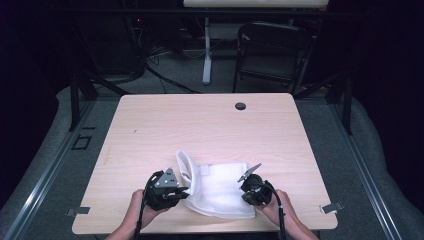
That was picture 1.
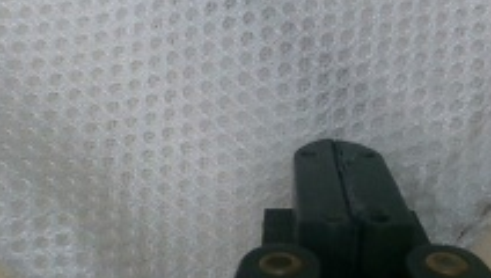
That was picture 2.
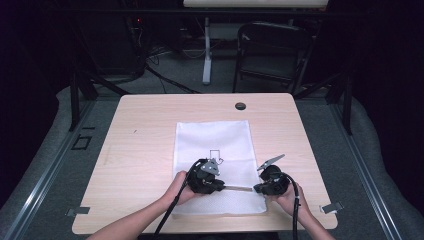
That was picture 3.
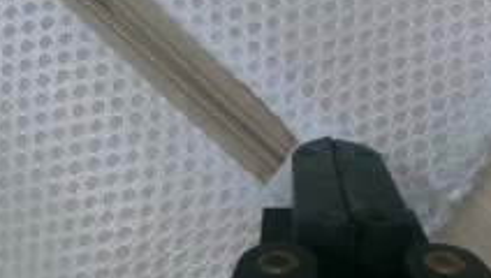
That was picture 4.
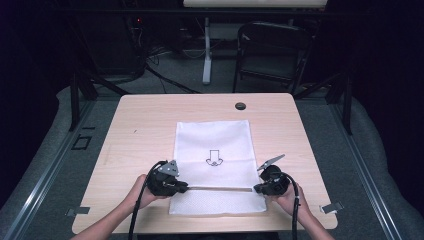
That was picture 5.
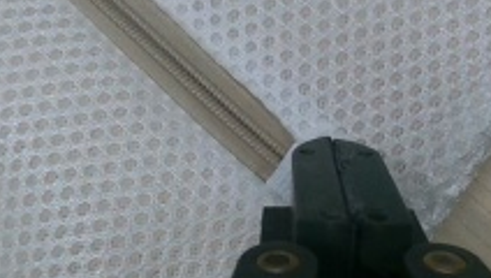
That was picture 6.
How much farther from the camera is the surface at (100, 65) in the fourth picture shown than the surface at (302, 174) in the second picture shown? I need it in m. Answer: 0.048
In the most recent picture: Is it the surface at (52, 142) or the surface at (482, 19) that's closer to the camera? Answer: surface at (482, 19)
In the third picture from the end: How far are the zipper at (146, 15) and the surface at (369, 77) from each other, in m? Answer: 0.057
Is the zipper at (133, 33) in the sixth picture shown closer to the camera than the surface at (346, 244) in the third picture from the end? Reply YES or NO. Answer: NO
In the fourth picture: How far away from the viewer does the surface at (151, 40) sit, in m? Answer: 0.127
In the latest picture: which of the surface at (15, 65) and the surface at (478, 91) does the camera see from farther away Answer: surface at (15, 65)
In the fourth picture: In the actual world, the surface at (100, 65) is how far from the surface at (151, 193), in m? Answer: 0.035
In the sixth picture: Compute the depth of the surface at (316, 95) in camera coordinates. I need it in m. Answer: 0.102
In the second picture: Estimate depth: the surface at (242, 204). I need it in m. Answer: 0.100
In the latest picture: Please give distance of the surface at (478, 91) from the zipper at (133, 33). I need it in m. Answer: 0.083
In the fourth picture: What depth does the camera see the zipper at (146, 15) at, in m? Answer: 0.128
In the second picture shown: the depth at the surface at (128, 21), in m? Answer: 0.108
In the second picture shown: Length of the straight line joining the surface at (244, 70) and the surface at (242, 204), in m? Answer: 0.027
